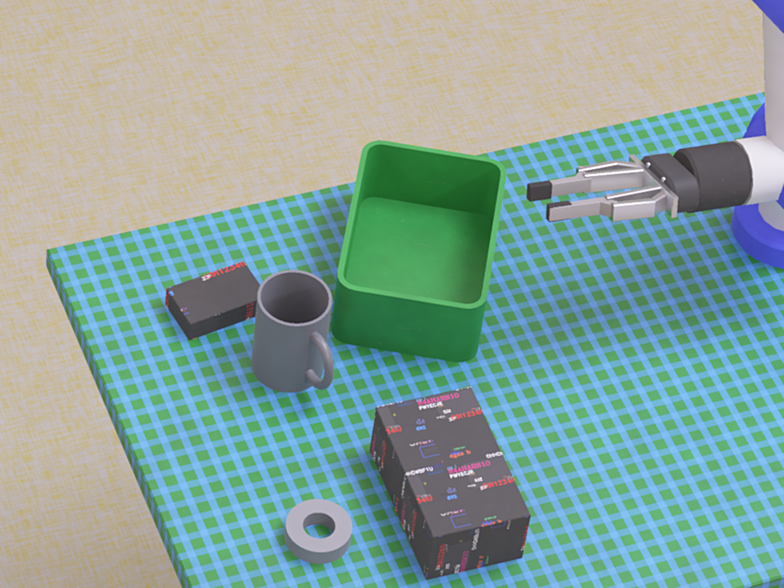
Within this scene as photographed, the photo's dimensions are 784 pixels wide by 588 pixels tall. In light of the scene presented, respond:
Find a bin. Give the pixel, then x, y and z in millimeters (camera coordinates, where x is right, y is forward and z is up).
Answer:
[418, 251], at (28, 3571, 45)

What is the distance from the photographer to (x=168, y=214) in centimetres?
446.6

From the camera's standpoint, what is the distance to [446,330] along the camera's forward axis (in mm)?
3444

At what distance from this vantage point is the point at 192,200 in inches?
176.64

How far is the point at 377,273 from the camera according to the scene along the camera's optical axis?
3545 mm

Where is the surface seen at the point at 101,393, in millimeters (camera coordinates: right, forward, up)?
(-293, 3437, -101)

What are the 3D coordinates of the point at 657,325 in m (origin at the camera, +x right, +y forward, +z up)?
(0.276, 3.538, -0.032)

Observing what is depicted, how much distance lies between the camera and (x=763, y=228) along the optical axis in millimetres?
3596

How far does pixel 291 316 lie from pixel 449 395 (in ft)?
0.66

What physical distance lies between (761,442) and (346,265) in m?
0.46

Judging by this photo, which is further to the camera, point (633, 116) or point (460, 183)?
point (633, 116)

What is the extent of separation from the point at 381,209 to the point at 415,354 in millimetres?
201

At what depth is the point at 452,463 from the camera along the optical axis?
129.93 inches

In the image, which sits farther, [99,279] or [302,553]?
[99,279]

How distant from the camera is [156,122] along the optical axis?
4.58 meters

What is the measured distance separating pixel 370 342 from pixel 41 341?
0.93 metres

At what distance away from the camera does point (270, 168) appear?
14.891 feet
